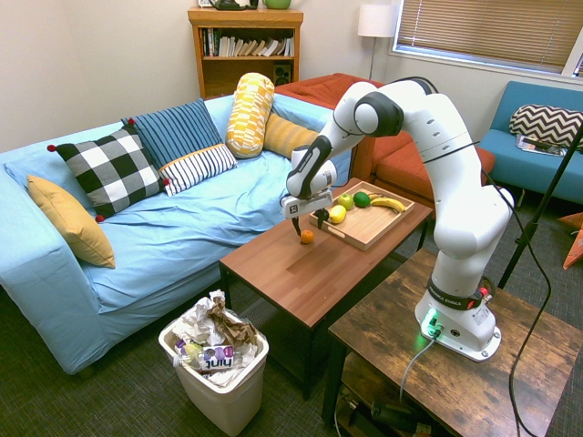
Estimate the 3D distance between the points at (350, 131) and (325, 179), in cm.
22.7
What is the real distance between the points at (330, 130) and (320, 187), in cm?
21.4
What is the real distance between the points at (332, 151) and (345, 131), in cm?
6.9
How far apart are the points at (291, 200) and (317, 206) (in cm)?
11.4
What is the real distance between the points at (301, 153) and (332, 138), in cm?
21.8
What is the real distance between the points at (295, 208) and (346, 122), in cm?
43.9
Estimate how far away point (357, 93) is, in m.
0.90
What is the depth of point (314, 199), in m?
1.32
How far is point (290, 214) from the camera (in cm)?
130.8
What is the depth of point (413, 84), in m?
0.83
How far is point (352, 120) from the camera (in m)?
0.94
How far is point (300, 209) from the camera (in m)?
1.32
